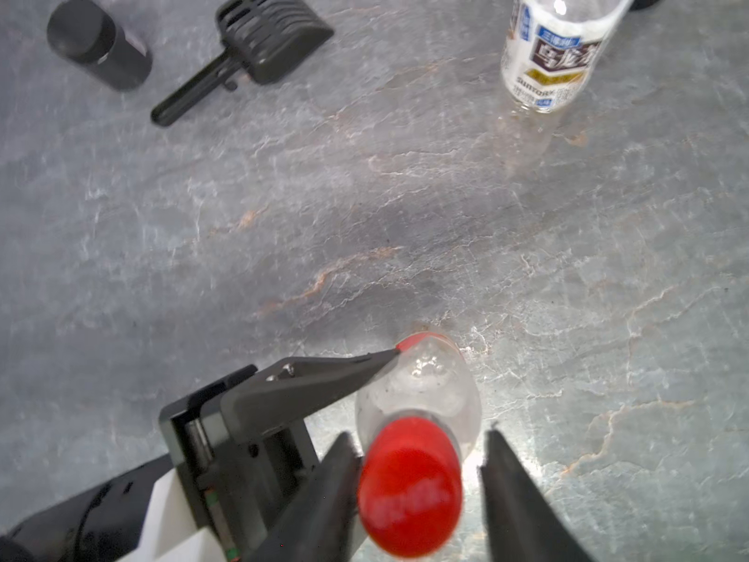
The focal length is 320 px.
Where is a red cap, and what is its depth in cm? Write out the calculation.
Location: (409, 484)
Edges: (358, 486), (461, 486)
Size in pixels = 461 - 358 = 103 px
Real size: about 2.7 cm
Depth = focal length * real size / size in pixels = 320 * 2.7 / 103 = 8.4 cm
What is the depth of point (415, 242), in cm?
34.4
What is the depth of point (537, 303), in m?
0.33
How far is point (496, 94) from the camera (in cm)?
35.8
